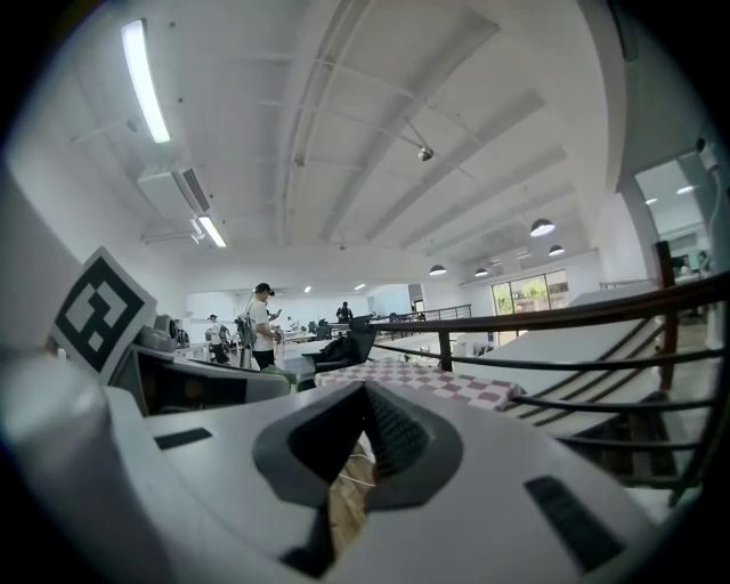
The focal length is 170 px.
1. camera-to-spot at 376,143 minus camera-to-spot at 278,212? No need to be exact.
-3 feet
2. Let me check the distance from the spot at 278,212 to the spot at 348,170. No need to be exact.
5 feet
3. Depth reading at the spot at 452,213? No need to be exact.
14 feet
